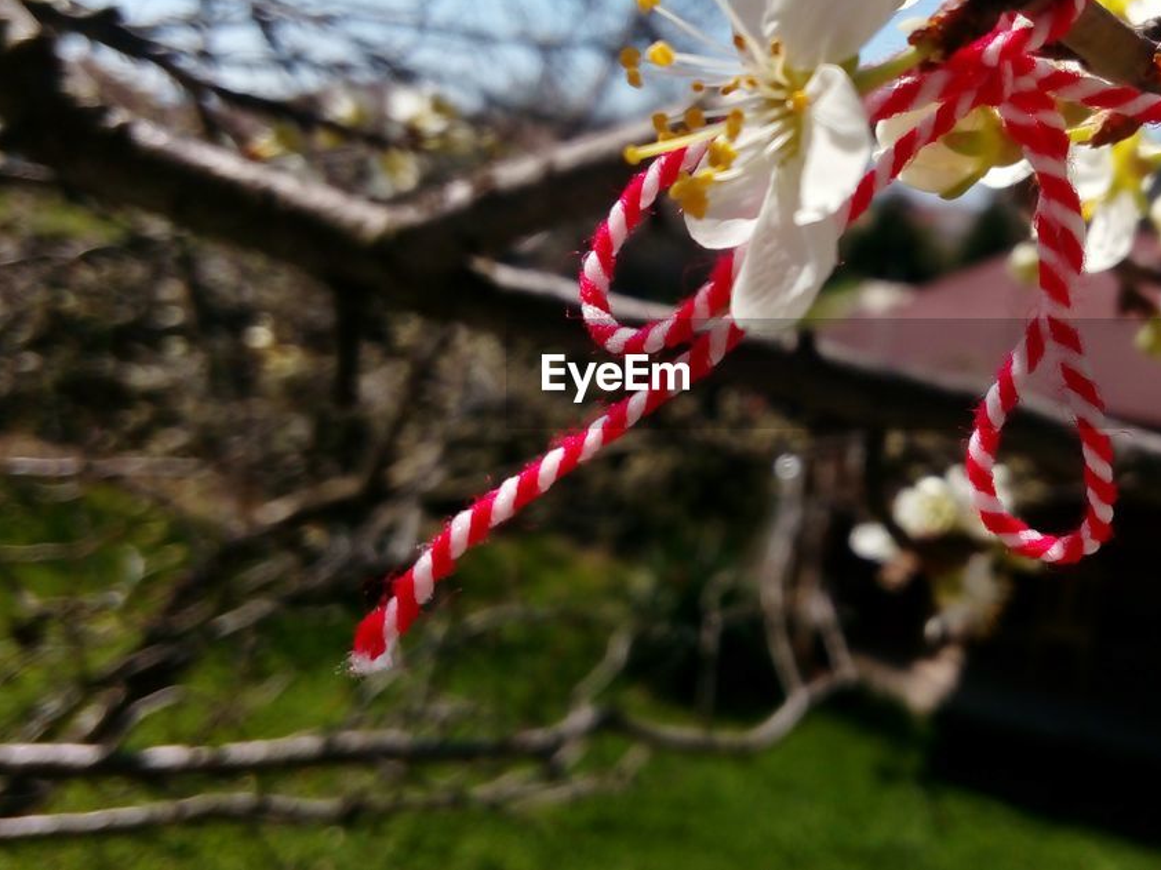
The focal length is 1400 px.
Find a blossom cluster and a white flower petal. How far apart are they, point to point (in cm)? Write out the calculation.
Blossom cluster: at (945, 570), depth ≈ 27.5 cm
White flower petal: at (783, 259), depth ≈ 9.9 cm
Difference across the image ≈ 5.7 cm
Depth difference = 27.5 − 9.9 = 17.6 cm
Distance = √(difference across the image² + depth difference²) = √(5.7² + 17.6²) = 18.5 cm
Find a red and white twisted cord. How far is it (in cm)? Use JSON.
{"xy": [1036, 353], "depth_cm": 10.7}
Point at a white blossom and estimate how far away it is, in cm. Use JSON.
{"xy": [785, 91], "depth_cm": 10.7}
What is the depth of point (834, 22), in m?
0.099
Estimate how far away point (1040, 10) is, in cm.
9.8
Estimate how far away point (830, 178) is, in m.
0.094
